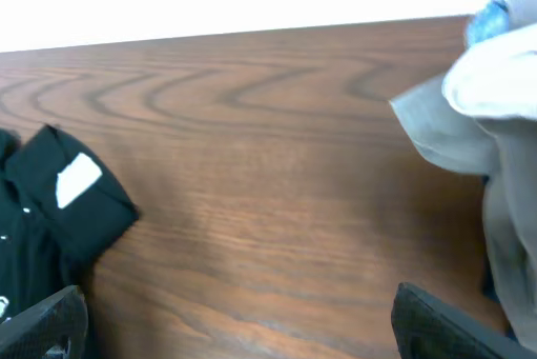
1. Quick one: lateral offset from the jaws to the white label at (79, 175) (centimetres)?
left by 18.1 centimetres
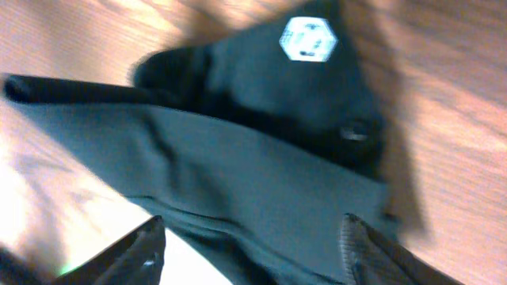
2. Quick one: lateral offset from the jaws to the white label (centimetres)?
right by 3.5 centimetres
